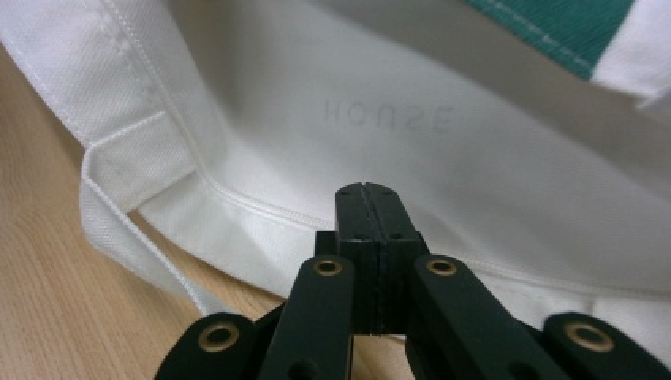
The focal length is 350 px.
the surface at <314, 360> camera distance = 4.8 cm
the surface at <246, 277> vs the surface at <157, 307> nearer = the surface at <246, 277>
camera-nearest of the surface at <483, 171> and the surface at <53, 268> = the surface at <483, 171>
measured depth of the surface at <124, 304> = 12.3 cm
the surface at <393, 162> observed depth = 11.2 cm
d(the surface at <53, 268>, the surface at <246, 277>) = 8.8 cm
